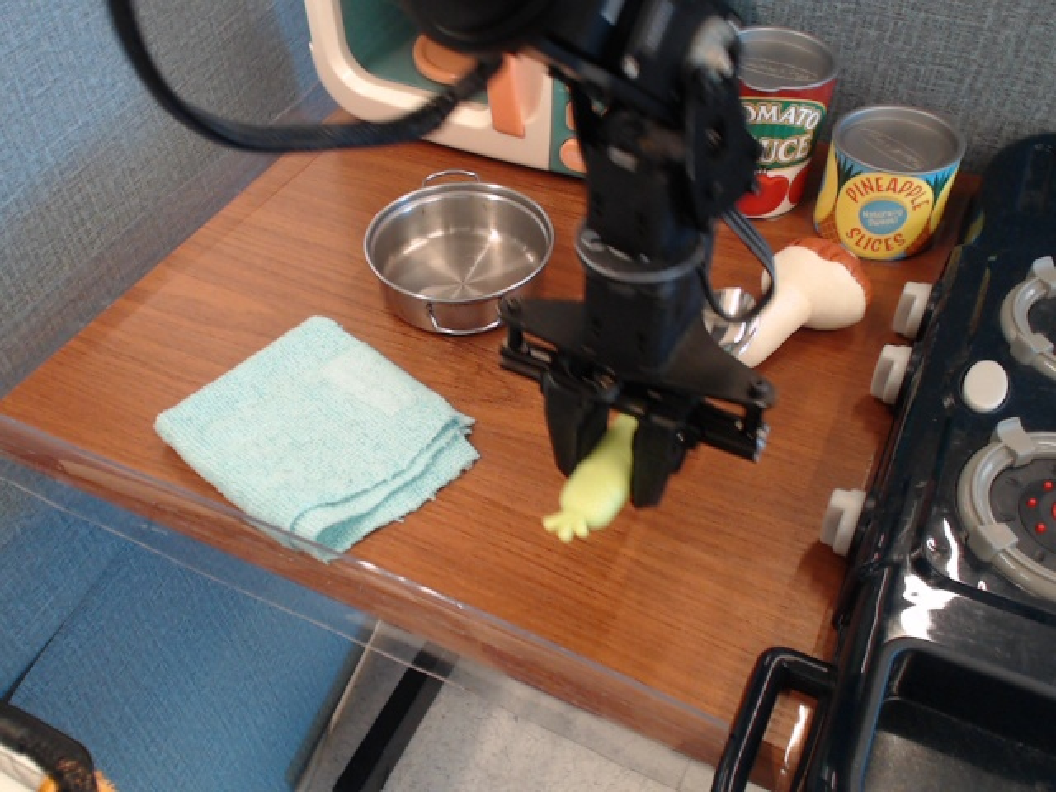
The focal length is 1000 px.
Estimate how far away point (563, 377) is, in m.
0.356
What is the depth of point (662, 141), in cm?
29.1
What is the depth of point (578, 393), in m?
0.355
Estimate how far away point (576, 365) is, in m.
0.357
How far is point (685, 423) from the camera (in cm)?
33.9
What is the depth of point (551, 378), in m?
0.356
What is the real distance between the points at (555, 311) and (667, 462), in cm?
6.7
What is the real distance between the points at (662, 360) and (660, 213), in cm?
6.2
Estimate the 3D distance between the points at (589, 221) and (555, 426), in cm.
8.9
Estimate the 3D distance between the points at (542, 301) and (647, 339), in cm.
5.5
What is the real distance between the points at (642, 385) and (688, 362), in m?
0.024
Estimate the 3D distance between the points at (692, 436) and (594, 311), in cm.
6.0
